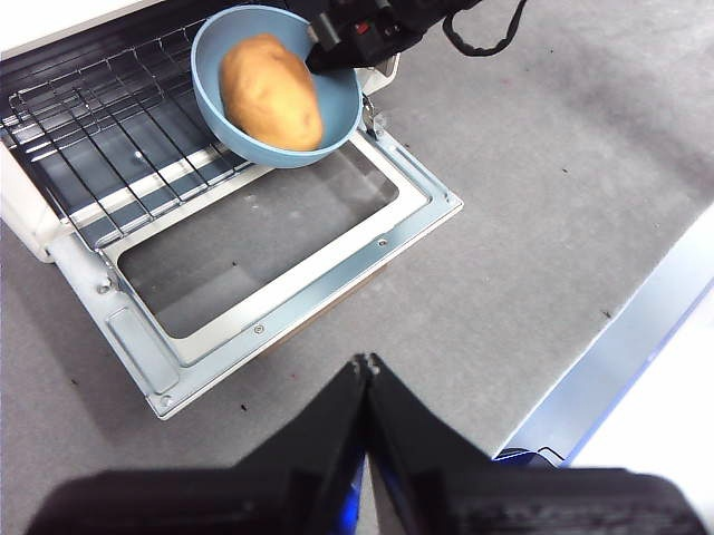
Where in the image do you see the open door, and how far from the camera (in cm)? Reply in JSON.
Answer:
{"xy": [280, 280], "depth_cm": 39.2}

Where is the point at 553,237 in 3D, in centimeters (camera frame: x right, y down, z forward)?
(18.2, -2.9, 48.9)

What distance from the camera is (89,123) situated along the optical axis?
1.400 ft

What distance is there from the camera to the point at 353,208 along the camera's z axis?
0.481 m

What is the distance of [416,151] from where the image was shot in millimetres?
524

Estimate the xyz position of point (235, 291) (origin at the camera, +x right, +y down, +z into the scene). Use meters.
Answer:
(-0.109, 0.020, 0.427)

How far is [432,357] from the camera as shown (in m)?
0.417

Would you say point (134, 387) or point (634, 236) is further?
point (634, 236)

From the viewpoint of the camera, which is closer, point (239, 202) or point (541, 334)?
point (541, 334)

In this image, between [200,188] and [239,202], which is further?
[239,202]

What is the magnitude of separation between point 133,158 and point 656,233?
490mm

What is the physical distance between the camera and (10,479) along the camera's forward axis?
0.342 m

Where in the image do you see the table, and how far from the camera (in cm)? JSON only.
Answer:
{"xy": [537, 222], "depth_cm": 49.6}

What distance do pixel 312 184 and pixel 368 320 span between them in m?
0.150

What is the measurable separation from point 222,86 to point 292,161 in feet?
0.253

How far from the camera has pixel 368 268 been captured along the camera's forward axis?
40.1 centimetres

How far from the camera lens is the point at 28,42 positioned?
0.879ft

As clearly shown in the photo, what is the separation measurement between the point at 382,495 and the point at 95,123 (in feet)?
1.422

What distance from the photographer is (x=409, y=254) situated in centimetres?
46.4
